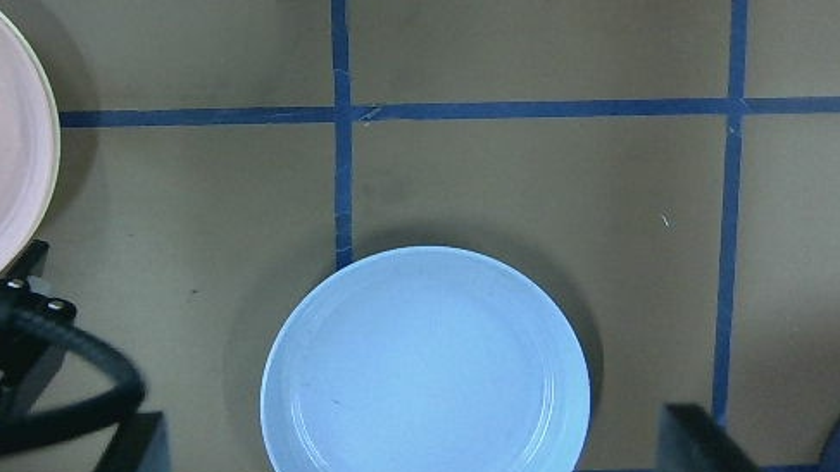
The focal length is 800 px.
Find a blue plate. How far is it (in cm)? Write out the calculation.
Location: (426, 383)
Opposite edges: (261, 398), (589, 398)
Apparent size = 589 - 261 = 328 px
Actual size: about 20.3 cm
Distance from the camera = focal length * actual size / apparent size = 800 * 20.3 / 328 = 49.5 cm
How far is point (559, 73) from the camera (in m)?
0.487
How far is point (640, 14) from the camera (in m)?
0.483
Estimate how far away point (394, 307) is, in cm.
50.1
